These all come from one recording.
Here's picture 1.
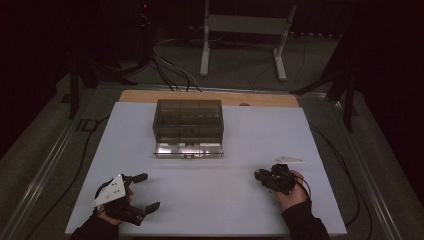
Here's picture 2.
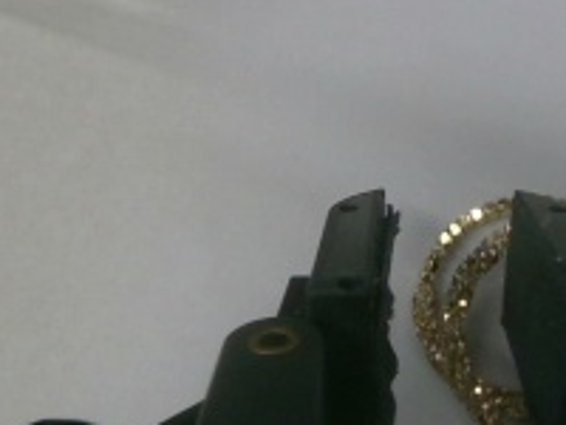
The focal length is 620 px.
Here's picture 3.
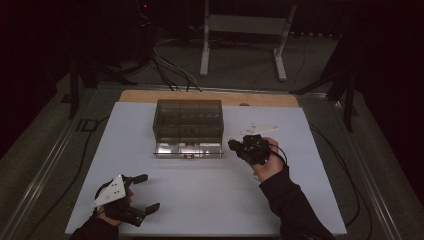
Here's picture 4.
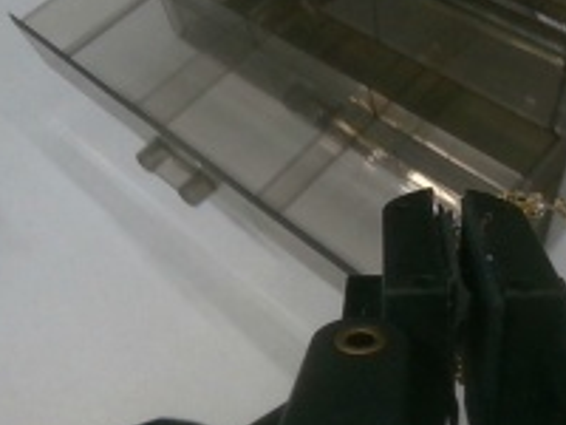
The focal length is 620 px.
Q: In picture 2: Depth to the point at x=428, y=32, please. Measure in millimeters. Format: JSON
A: {"value_mm": 156}
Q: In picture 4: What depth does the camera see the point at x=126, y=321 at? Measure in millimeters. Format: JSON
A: {"value_mm": 259}
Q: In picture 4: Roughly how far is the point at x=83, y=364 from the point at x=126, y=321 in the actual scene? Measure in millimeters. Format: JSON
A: {"value_mm": 21}
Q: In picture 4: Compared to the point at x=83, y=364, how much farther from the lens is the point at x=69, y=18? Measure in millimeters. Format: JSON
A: {"value_mm": 40}
